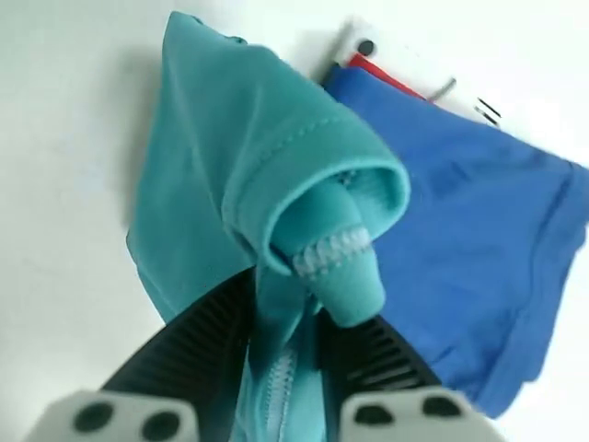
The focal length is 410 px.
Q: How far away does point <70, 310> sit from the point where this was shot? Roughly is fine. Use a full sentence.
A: In camera coordinates, point <70, 310> has a depth of 9 in.
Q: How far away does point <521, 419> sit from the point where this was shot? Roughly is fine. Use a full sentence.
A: In camera coordinates, point <521, 419> has a depth of 12 in.
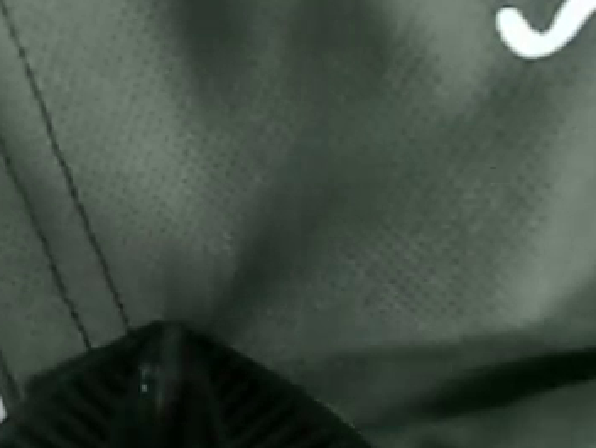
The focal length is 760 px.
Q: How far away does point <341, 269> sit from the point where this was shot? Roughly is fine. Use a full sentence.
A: In camera coordinates, point <341, 269> has a depth of 4 in.
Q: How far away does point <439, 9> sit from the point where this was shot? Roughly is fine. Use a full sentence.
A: In camera coordinates, point <439, 9> has a depth of 4 in.
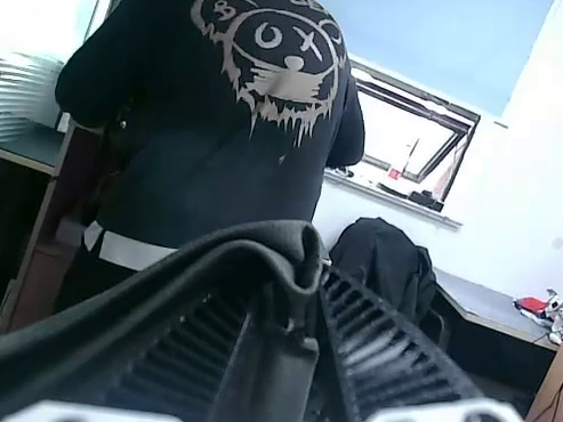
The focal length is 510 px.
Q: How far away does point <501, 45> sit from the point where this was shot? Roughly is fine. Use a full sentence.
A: In camera coordinates, point <501, 45> has a depth of 85 in.
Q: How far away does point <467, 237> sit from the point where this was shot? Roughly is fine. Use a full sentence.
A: In camera coordinates, point <467, 237> has a depth of 93 in.
